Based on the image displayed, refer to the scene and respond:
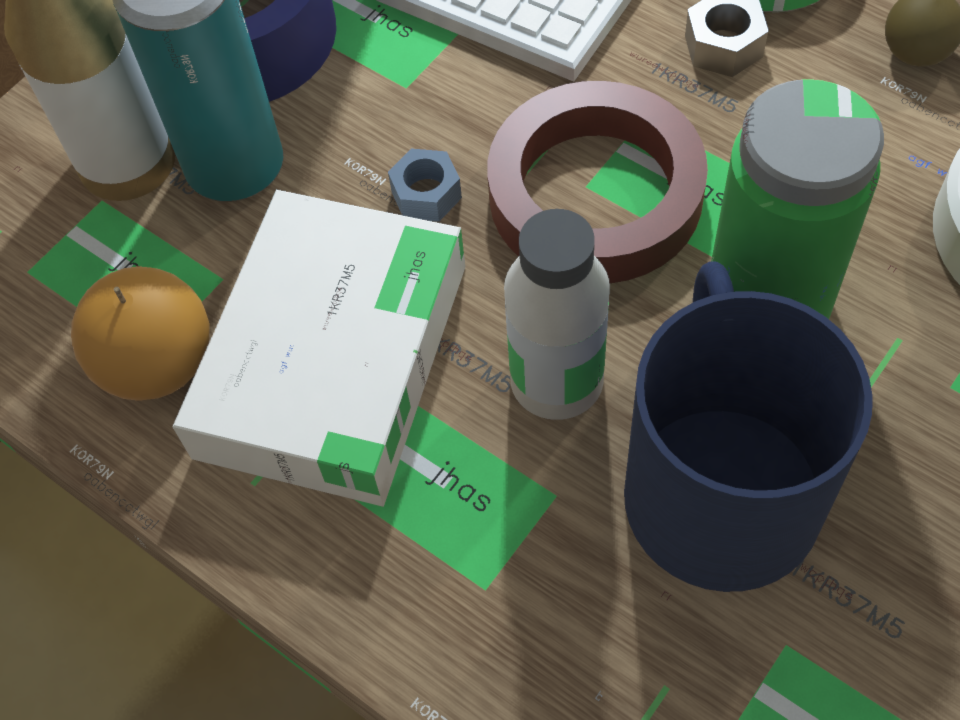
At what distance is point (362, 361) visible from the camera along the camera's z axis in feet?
1.914

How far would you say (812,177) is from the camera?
50.3cm

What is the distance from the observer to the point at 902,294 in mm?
627

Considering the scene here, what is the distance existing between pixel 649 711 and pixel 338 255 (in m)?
0.250

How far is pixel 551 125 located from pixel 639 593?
0.810ft

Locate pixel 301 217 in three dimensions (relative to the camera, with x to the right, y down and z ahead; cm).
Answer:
(-8.6, -6.9, 62.4)

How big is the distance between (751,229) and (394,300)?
0.166 metres

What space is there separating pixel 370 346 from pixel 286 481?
73 mm

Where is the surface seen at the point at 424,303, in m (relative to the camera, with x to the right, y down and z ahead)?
(-0.026, -0.026, 0.596)

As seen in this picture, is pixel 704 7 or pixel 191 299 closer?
pixel 191 299

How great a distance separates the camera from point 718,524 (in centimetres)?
49.7

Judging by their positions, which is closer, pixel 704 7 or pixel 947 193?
pixel 947 193

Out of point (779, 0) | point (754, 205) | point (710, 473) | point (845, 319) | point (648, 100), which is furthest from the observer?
point (779, 0)

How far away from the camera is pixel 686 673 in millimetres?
543

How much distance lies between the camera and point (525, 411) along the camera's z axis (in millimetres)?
607

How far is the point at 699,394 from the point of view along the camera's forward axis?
580 mm

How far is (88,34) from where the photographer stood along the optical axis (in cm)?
58.5
